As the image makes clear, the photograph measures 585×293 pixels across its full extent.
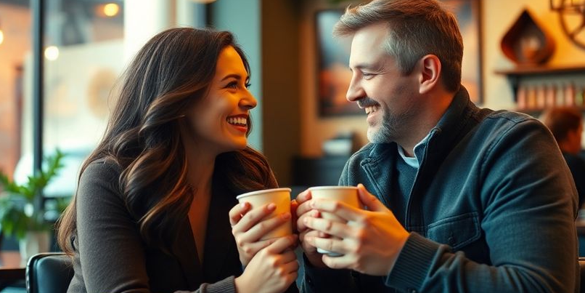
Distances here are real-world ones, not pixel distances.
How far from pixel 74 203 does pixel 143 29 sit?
445 centimetres

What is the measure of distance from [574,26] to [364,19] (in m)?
5.38

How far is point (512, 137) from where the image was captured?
59.2 inches

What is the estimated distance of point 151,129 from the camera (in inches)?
72.5

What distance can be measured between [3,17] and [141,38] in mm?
988

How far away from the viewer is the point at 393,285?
1.35 meters

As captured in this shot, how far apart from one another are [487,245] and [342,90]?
584cm

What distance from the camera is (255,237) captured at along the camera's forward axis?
144 cm

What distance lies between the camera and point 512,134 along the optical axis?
4.94ft

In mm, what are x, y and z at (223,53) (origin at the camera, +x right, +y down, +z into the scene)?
(-156, -209, 1883)

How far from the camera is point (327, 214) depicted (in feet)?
4.37

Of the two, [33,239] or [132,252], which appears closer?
[132,252]

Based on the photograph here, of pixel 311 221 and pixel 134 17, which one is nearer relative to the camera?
pixel 311 221

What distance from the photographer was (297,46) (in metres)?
7.45

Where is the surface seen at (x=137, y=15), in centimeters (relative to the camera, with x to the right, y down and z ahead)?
(-114, -96, 617)

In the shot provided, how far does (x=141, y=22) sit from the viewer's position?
6.16 meters

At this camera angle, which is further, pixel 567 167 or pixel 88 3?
pixel 88 3

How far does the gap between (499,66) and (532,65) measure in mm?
279

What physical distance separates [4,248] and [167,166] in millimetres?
3937

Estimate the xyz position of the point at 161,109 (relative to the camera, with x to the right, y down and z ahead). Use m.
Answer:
(-0.28, -0.08, 1.82)

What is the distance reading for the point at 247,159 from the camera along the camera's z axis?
2.01 metres

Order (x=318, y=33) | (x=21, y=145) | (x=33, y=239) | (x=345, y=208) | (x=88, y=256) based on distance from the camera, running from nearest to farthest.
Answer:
1. (x=345, y=208)
2. (x=88, y=256)
3. (x=33, y=239)
4. (x=21, y=145)
5. (x=318, y=33)

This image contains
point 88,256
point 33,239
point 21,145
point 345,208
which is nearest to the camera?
point 345,208
